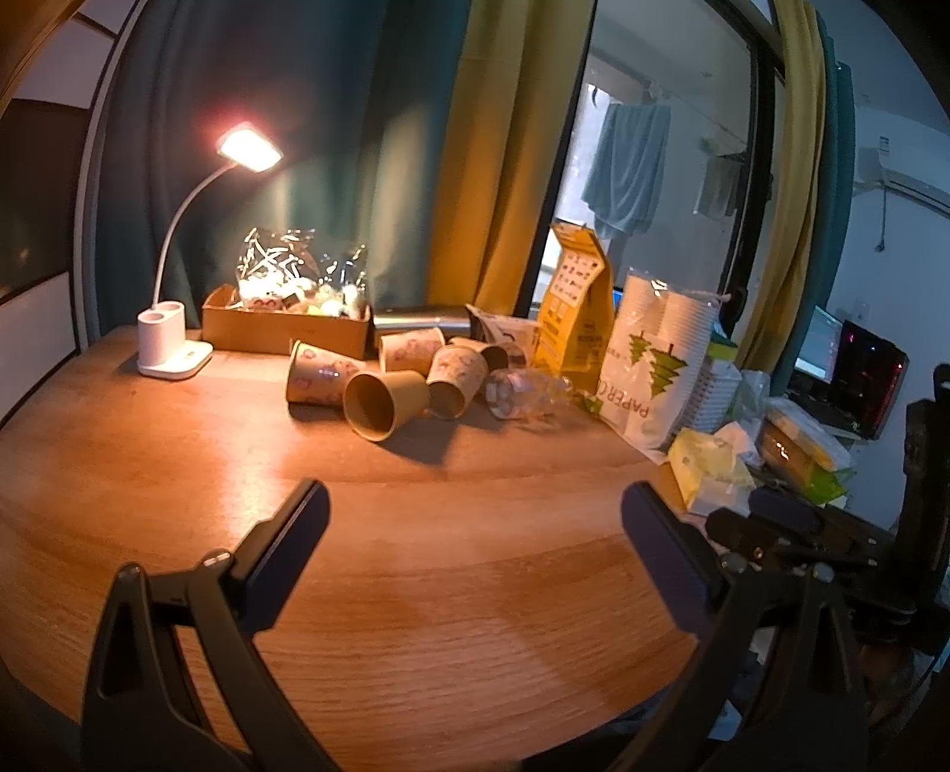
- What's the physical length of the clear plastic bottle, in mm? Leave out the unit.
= 122
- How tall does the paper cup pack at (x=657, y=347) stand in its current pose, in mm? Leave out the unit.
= 211
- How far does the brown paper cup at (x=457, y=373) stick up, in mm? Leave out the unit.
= 63
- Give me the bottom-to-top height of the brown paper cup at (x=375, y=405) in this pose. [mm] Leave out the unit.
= 62
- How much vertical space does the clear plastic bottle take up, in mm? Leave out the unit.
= 61
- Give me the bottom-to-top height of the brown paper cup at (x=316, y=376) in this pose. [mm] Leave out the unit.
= 66
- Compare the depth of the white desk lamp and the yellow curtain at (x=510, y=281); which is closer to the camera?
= white desk lamp
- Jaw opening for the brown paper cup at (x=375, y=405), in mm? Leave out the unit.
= 92
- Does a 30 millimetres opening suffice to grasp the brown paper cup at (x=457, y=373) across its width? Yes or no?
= No.
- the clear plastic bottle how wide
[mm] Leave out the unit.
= 64
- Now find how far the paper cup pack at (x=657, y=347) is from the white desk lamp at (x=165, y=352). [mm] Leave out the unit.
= 639
